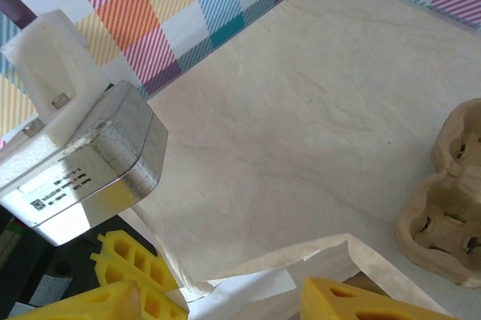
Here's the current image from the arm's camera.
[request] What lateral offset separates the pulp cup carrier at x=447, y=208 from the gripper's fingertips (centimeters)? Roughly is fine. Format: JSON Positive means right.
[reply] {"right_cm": 27}
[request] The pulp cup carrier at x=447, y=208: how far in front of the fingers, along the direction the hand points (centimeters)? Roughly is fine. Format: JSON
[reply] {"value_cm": 25}
